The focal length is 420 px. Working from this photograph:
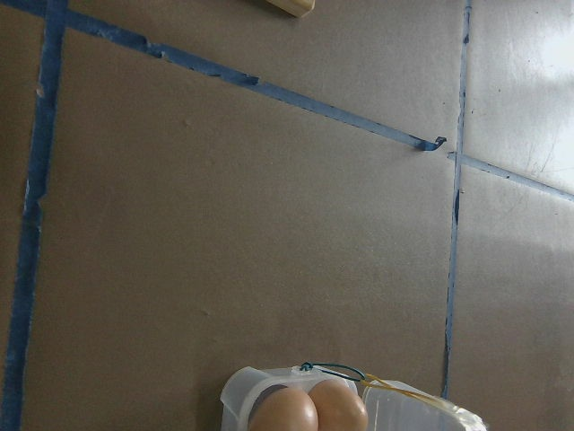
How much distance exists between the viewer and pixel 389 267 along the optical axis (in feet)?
1.300

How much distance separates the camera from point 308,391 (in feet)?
0.955

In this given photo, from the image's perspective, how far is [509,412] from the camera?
0.530 m

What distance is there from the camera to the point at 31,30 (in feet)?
0.740

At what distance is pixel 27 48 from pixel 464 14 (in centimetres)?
44.2

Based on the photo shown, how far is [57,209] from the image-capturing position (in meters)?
0.234

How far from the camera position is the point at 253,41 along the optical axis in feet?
1.009

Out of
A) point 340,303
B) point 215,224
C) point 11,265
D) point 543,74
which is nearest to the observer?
point 11,265

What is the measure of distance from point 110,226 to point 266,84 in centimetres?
15.3

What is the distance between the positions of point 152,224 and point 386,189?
8.72 inches

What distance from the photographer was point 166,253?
27.0 cm

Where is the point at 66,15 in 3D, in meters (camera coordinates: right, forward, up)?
(-0.125, 0.235, 0.115)

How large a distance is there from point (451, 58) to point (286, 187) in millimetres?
267

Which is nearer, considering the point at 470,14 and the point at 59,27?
the point at 59,27

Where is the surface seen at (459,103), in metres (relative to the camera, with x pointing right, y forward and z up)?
(0.192, 0.464, 0.127)

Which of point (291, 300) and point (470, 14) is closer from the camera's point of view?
point (291, 300)

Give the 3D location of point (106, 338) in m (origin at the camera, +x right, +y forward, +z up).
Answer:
(-0.108, 0.249, -0.072)

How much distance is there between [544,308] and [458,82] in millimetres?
351

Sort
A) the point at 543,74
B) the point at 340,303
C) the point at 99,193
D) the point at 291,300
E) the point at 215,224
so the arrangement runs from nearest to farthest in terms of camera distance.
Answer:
1. the point at 99,193
2. the point at 215,224
3. the point at 291,300
4. the point at 340,303
5. the point at 543,74

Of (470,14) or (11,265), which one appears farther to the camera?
(470,14)

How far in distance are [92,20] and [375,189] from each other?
0.842ft

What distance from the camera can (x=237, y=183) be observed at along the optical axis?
30.0 cm

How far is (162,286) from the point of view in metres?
0.269
